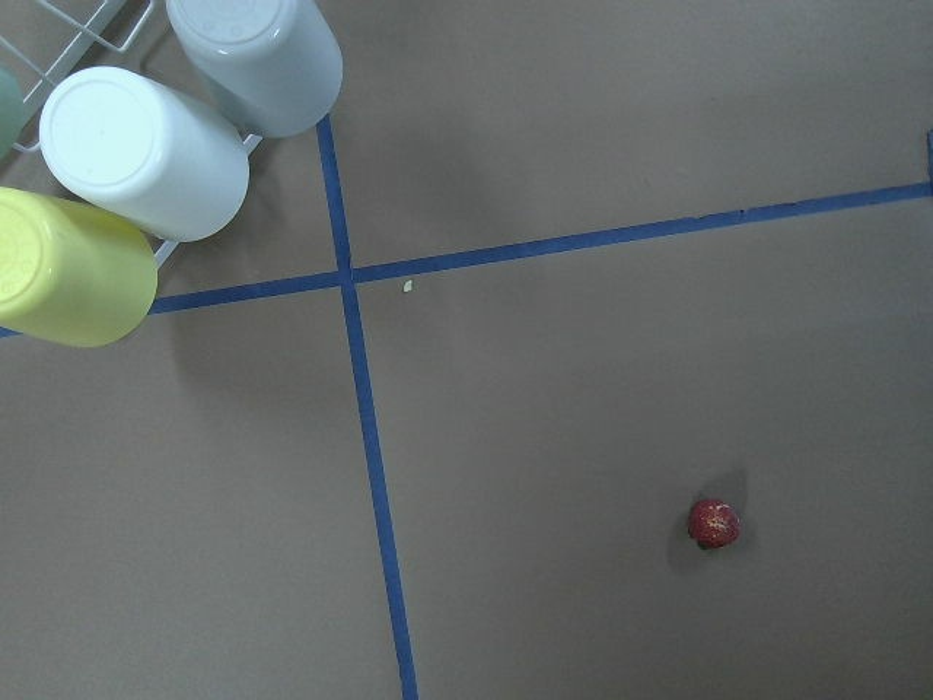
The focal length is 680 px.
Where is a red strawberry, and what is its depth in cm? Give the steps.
Location: (715, 521)
Endpoints: (713, 499), (713, 547)
Size in pixels = 547 - 499 = 48 px
Physical size ~ 2.9 cm
Depth = focal length * physical size / size in pixels = 680 * 2.9 / 48 = 41.1 cm
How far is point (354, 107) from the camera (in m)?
0.44
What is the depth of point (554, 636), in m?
0.44
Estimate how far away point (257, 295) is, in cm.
44.0
